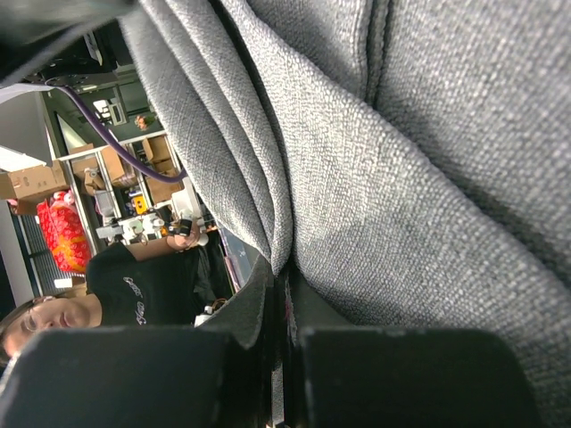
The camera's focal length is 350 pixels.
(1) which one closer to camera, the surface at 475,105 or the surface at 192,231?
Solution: the surface at 475,105
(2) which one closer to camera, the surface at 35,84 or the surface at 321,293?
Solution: the surface at 321,293
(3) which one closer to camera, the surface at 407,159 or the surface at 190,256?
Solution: the surface at 407,159
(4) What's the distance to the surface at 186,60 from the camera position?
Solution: approx. 12.0 cm
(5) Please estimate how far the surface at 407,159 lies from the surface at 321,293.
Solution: approx. 6.5 cm
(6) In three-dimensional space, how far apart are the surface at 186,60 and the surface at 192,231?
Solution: approx. 93.2 cm
